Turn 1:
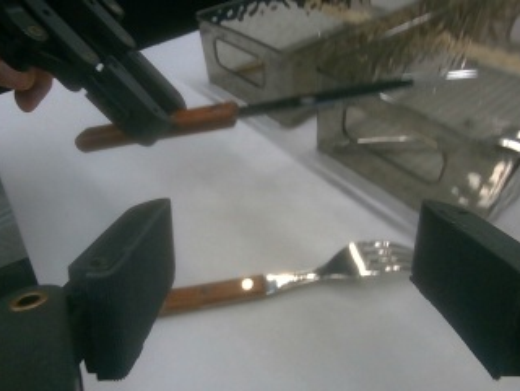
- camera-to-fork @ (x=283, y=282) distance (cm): 22.3
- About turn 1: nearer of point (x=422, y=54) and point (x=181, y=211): point (x=181, y=211)
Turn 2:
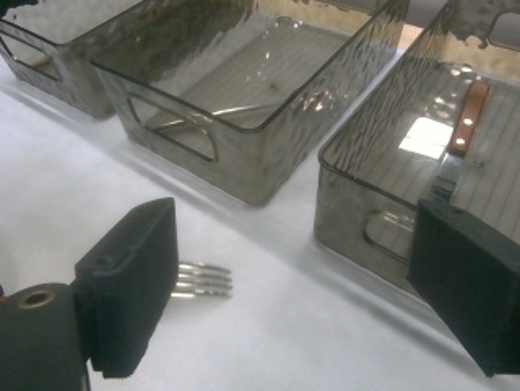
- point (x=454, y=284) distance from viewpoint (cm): 8.0
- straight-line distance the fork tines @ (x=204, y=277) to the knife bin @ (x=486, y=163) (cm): 23.3
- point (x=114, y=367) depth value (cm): 6.7
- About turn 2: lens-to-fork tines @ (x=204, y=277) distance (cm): 22.5
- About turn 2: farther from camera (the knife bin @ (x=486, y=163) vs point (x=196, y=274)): knife bin @ (x=486, y=163)
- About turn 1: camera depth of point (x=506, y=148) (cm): 18.9
